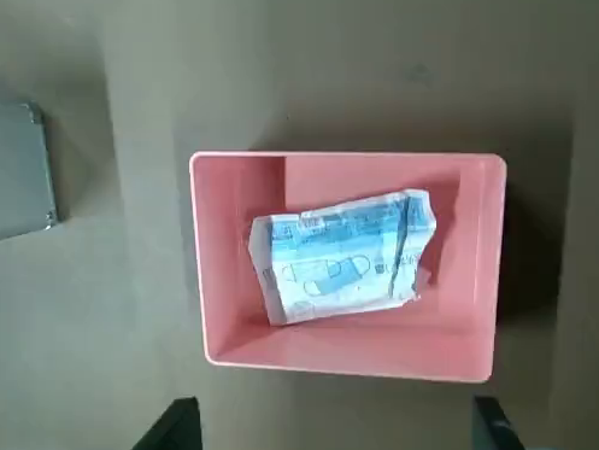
[INFO] the wrapped new mask distance (gripper tips): 41.5 centimetres
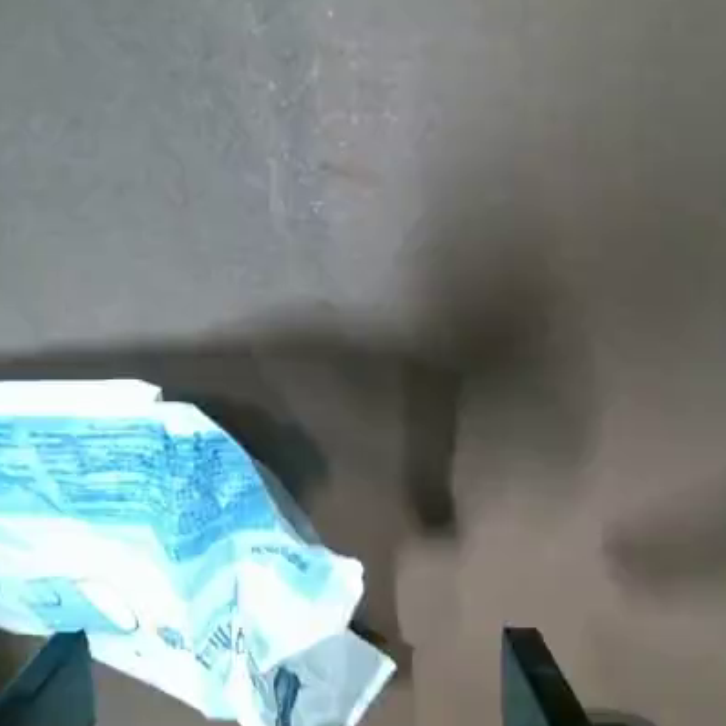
[INFO] the packet @ (93, 513) distance (gripper tips): 7.2 centimetres
